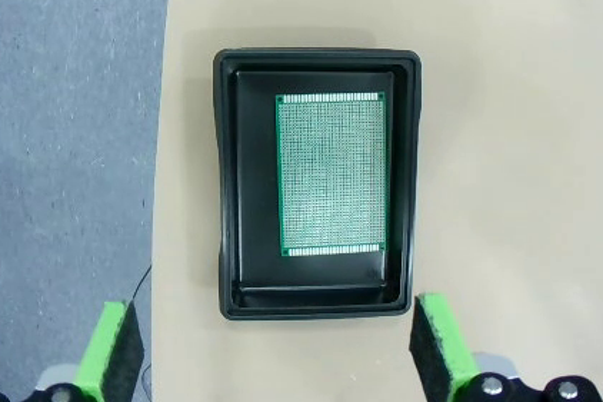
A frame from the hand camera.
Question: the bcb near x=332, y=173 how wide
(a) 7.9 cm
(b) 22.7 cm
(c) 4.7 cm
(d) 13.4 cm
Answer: a

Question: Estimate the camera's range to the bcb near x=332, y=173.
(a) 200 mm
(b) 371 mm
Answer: b

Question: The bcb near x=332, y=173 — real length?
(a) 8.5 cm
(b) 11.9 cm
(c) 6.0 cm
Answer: b

